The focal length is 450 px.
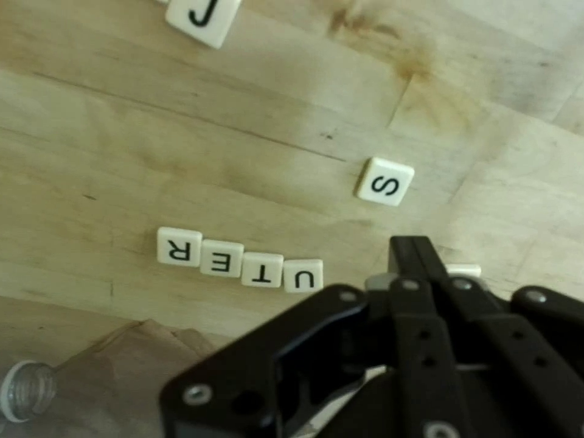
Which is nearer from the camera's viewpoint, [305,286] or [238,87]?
[238,87]

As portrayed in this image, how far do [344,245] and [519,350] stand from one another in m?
0.121

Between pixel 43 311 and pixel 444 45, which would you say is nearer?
pixel 444 45

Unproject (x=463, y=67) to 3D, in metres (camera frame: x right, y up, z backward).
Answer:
(0.061, 0.054, -0.156)

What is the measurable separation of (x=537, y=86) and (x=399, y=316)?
0.113 m

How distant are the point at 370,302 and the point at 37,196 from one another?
5.75 inches

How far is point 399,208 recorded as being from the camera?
7.63 inches

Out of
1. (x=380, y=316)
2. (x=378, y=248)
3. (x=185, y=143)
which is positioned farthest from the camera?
(x=378, y=248)

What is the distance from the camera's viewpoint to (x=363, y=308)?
0.117 meters

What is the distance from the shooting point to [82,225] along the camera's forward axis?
20.1 cm

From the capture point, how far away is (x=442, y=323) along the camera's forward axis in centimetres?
9.9

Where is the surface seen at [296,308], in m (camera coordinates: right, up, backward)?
(0.001, -0.023, -0.115)

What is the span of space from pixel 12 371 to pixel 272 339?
7.21 inches

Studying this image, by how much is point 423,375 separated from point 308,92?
0.112 meters

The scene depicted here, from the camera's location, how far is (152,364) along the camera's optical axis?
0.256 meters

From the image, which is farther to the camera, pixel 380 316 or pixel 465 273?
pixel 465 273

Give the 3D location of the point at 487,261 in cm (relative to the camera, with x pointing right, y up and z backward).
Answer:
(9.6, -2.1, -21.2)

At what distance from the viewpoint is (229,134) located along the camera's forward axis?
17.3 centimetres

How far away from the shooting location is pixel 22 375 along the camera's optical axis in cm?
22.6

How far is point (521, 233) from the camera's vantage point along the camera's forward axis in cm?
20.1

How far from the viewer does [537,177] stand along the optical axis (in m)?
0.183

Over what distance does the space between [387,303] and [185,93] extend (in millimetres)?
103

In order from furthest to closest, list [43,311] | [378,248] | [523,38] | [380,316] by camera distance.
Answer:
1. [43,311]
2. [378,248]
3. [523,38]
4. [380,316]
